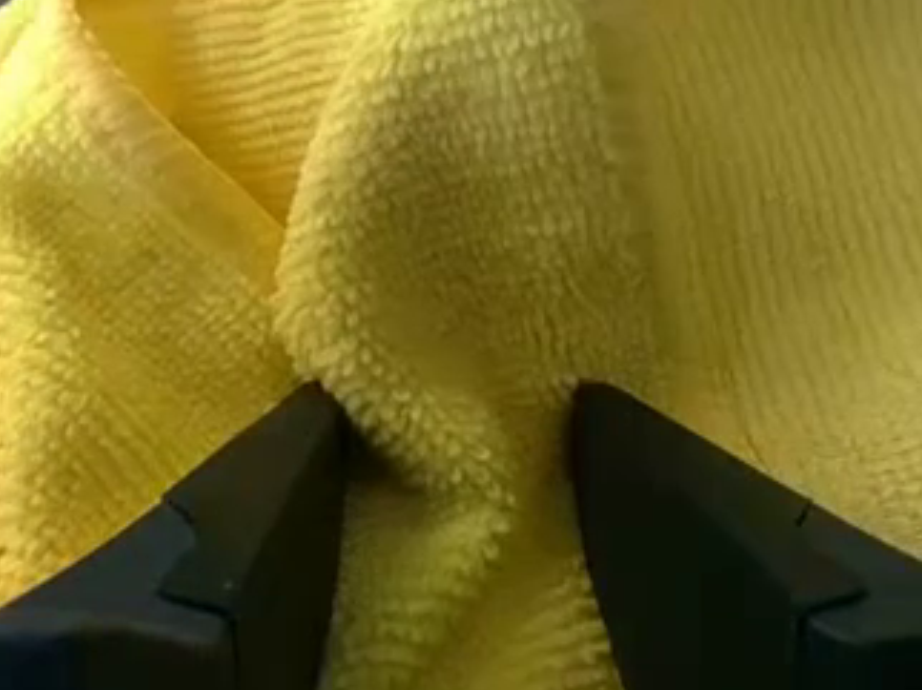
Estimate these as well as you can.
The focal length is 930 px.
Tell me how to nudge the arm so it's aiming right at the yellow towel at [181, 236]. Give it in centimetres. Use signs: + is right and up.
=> [-3.3, +2.4]
